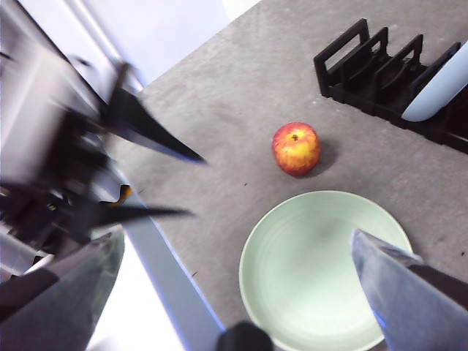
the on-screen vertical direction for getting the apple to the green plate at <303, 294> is down
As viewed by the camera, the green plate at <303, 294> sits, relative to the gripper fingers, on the right.
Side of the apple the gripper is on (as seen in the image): left
